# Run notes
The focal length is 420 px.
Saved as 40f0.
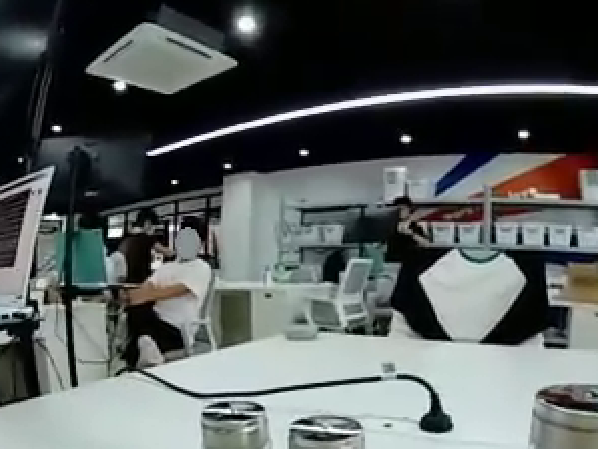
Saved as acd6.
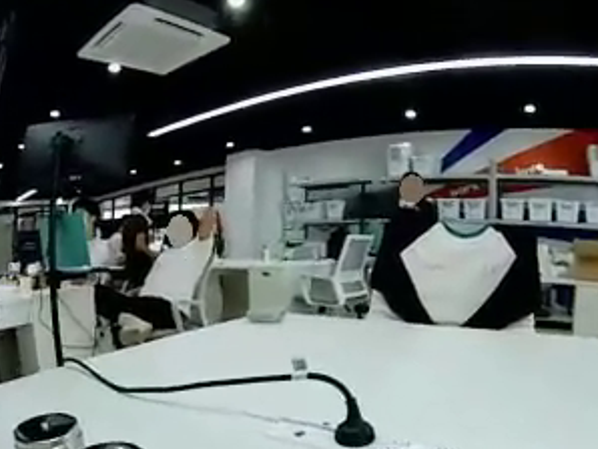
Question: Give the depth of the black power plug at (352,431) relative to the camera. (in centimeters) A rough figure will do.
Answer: About 33 centimetres.

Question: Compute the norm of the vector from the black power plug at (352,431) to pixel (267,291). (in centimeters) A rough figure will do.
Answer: It comes to 313 centimetres.

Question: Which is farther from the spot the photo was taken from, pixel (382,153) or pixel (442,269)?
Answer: Pixel (382,153) is deeper.

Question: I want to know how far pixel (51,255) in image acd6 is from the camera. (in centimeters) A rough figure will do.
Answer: It's 164 centimetres away.

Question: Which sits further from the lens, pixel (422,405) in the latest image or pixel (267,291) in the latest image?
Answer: Pixel (267,291) in the latest image is the farther one.

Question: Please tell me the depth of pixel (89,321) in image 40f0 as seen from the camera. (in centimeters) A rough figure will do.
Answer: 202 centimetres from the camera.

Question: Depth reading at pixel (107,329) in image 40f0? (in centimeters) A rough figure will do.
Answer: Its depth is about 215 centimetres.

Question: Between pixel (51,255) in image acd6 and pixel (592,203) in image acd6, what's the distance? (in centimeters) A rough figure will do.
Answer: roughly 473 centimetres

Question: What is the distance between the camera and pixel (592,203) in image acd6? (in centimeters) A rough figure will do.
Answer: About 378 centimetres.

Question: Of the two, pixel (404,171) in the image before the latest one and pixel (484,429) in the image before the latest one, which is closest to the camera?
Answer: Pretty sure it's pixel (484,429) in the image before the latest one.

